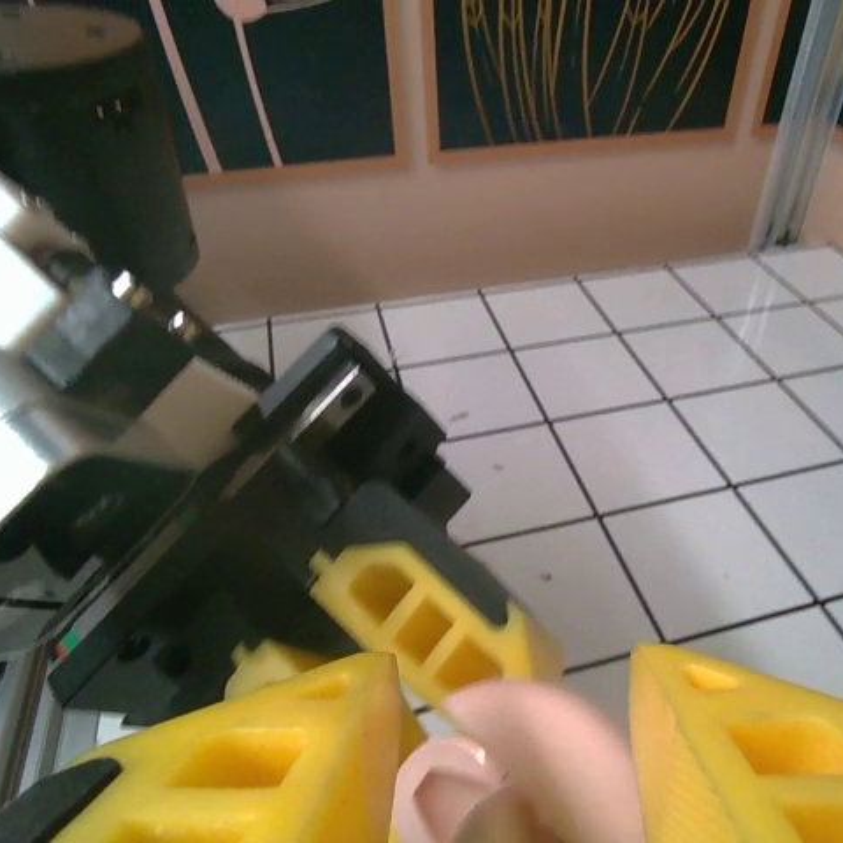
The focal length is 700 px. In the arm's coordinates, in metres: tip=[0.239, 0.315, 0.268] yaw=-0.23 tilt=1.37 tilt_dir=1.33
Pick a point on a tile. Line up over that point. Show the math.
Tile: pixel (710, 571)
Spot straight below the gripper: (506, 756)
Gap right in the picture ≈ 0.138 m
Gap up in the picture ≈ 0.227 m
Picture right, in the arm's axes = (cos(yaw), sin(yaw)) = (cos(-0.23), sin(-0.23)) = (0.974, -0.228)
Picture up, in the arm's axes = (-sin(yaw), cos(yaw)) = (0.228, 0.974)
Move = gap right × picture right + gap up × picture up = 0.138 × (0.974, -0.228) + 0.227 × (0.228, 0.974) = (0.186, 0.190) m
New position = tip + move = (0.239, 0.315) + (0.186, 0.190) = (0.425, 0.505) m
Distance to move = √(0.186² + 0.190²) = 0.266 m
Lined up already (within 0.02 m)? 0.266 ≥ 0.02, so no
